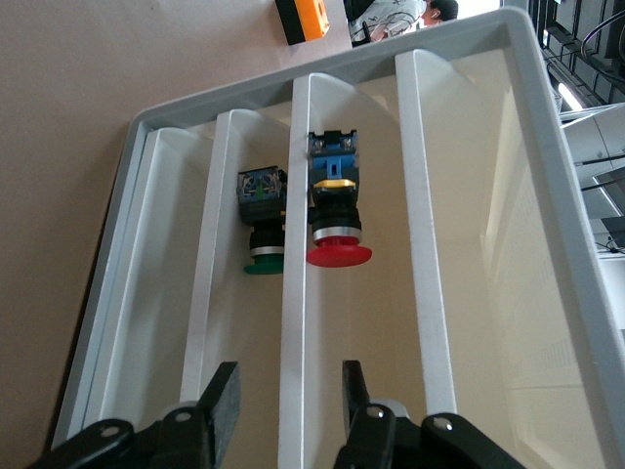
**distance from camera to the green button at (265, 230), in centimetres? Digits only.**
28.1

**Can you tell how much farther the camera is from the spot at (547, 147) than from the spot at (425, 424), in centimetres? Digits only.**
7.4

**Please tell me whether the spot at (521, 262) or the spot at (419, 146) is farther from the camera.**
spot at (521, 262)

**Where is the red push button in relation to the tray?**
The red push button is inside one of the tray's compartments.

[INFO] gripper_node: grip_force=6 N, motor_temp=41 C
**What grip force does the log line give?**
6 N

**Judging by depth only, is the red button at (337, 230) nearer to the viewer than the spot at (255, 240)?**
yes

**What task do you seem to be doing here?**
I seem to be sorting or picking push buttons in a divided tray.

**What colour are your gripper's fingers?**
Black

